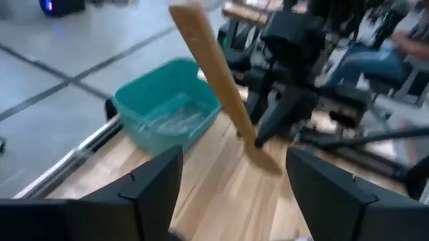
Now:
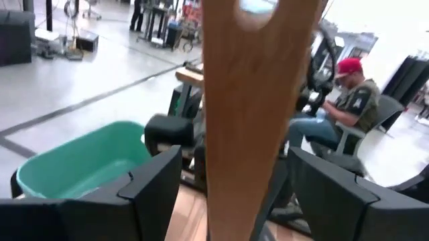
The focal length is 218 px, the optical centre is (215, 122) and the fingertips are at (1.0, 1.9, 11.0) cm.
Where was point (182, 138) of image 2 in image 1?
[240, 65]
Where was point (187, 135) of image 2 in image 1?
[244, 62]
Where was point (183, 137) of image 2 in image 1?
[240, 64]
